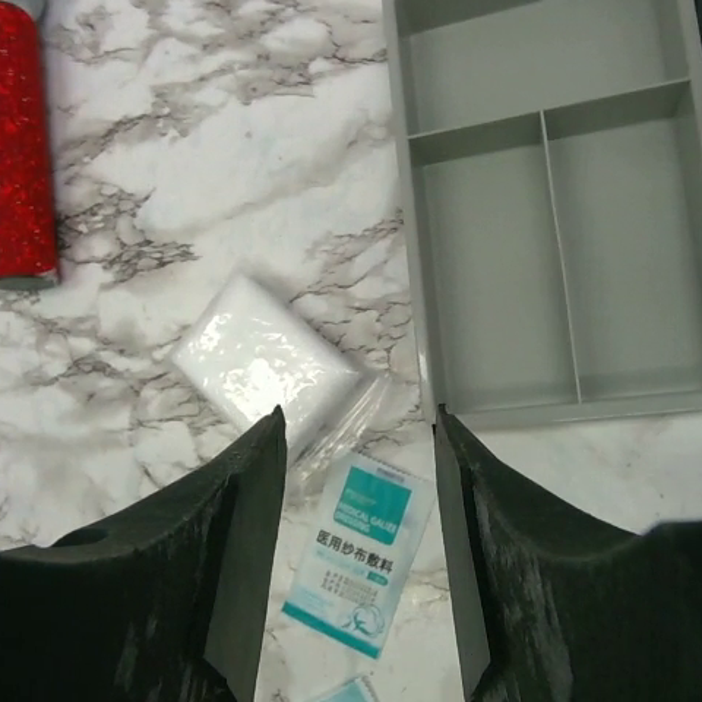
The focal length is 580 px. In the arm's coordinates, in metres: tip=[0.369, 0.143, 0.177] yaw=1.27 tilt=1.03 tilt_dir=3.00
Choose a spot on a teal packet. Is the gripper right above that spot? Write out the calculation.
Teal packet: pixel (367, 552)
Where the gripper would land: (453, 431)
Gap right in the image ≈ -0.048 m
Gap up in the image ≈ -0.063 m
Image right, in the arm's axes = (cos(yaw), sin(yaw)) = (cos(1.27), sin(1.27)) = (0.296, 0.955)
Image up, in the arm's axes = (-sin(yaw), cos(yaw)) = (-0.955, 0.296)
Move = gap right × image right + gap up × image up = -0.048 × (0.296, 0.955) + (-0.063) × (-0.955, 0.296) = (0.046, -0.064) m
New position = tip + move = (0.369, 0.143) + (0.046, -0.064) = (0.415, 0.079) m
Length of the move = √(0.046² + (-0.064)²) = 0.079 m
Lined up (within 0.02 m)? 0.079 ≥ 0.02, so no
